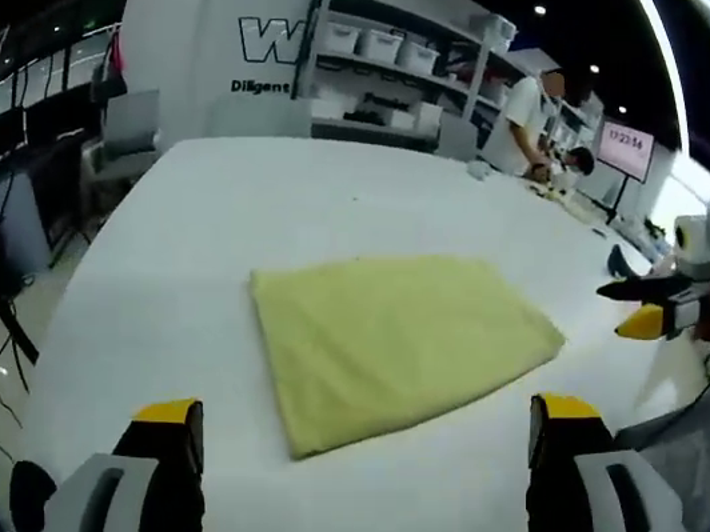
- Please give distance of the person at column 521, row 123 from the yellow garment at column 401, row 336. Give it in cm. Roughly is fine.
- 161cm
- How much farther from the camera is the person at column 521, row 123 than the yellow garment at column 401, row 336 (cm)? Roughly is fine.
- 99cm
- How far off is the spot at column 441, row 106 from the spot at column 184, row 132 (cm)? Roughly is fine.
- 264cm
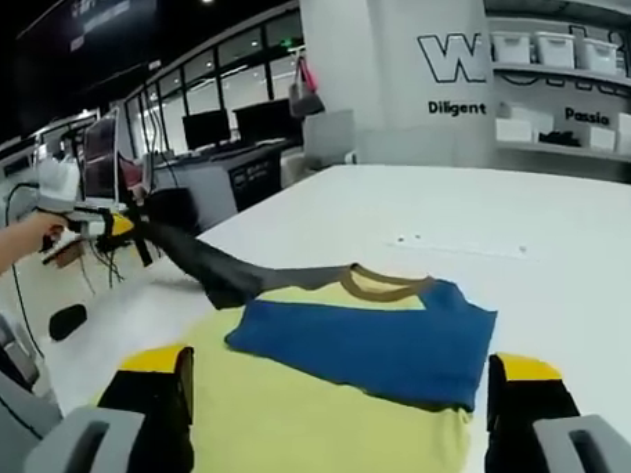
- Please give distance of the white bench at column 566, row 264 from the white wall at column 389, row 43. Give it in cm. Roughly is fine.
- 259cm
- How much farther from the camera is the white wall at column 389, row 43 than the white bench at column 566, row 264 (cm)? Roughly is fine.
- 184cm
- How far off is the spot at column 256, row 155 from the yellow shirt at column 318, row 428 (cm)? Roughly is fine.
- 231cm
